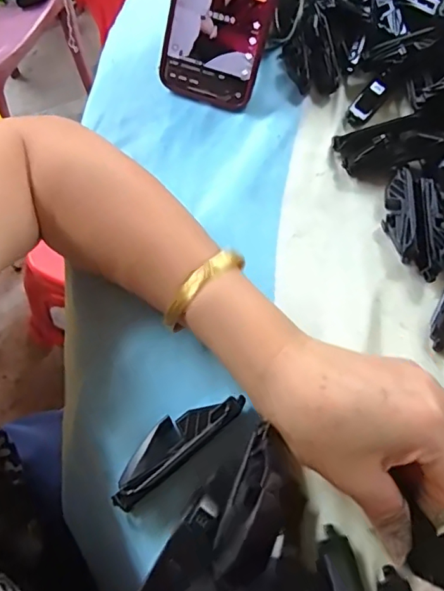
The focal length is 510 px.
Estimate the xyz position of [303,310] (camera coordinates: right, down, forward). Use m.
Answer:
(0.051, 0.008, 0.322)

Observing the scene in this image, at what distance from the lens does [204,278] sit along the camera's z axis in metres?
0.274

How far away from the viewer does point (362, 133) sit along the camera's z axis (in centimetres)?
37.0

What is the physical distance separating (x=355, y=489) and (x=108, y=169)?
0.689ft

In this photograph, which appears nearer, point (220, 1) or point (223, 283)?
point (223, 283)

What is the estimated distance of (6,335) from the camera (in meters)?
1.179

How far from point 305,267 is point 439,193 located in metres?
0.118

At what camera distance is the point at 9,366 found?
115.4 cm

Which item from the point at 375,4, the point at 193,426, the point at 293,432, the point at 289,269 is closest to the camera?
the point at 293,432

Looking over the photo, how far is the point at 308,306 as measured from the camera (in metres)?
0.323

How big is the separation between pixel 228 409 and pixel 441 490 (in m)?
0.109

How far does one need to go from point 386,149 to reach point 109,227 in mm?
208

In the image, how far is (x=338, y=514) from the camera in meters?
0.290

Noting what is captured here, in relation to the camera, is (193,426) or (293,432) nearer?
(293,432)

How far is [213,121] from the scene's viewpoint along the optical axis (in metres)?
0.389

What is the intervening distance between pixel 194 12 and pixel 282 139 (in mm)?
116

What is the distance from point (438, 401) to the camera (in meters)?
0.244

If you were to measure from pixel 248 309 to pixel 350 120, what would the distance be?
0.211 m

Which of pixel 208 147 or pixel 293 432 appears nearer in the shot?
pixel 293 432

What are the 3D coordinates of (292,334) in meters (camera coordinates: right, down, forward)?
(0.036, 0.019, 0.264)

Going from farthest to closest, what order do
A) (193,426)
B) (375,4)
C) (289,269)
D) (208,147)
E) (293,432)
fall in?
(375,4) → (208,147) → (289,269) → (193,426) → (293,432)

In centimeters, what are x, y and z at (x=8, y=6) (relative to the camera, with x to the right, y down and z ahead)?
(-46.6, -62.8, 103.5)

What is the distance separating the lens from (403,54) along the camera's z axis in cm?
38.7
